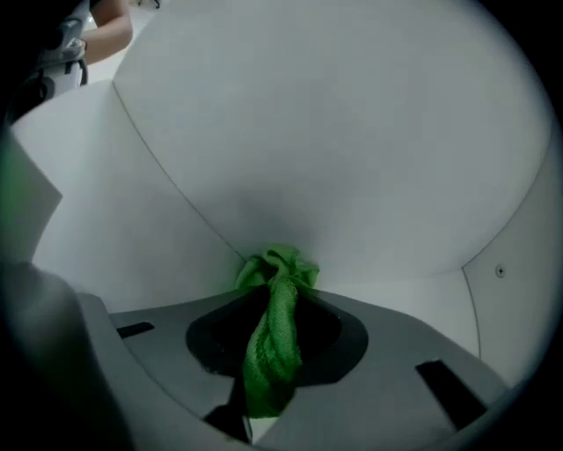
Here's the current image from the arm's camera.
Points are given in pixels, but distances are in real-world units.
Determine the distance from pixel (281,321) to pixel (380,292). A rough figure will do.
Answer: 119 millimetres
Between pixel (187,307) and pixel (369,287), which is further from where the shot was taken?
Answer: pixel (369,287)
Camera distance of pixel (281,321)? A rough figure will do.
Answer: 78 millimetres
Check if pixel (380,292) is closer to camera than pixel (285,283).
Answer: nope
how far pixel (285,283) from pixel (369,287)
A rough figure will do.
Answer: 105 millimetres
